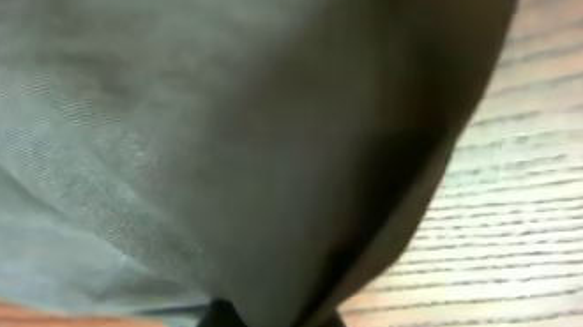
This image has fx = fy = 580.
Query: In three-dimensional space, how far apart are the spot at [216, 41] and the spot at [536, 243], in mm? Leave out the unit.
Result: 131
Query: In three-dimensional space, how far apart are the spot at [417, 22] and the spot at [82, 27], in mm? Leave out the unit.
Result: 116
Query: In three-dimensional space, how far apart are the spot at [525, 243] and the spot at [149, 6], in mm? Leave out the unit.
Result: 155
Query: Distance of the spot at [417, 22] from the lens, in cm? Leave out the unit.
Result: 17.5
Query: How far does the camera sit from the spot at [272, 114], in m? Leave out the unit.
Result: 0.184
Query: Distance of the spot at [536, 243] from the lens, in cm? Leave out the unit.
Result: 20.7
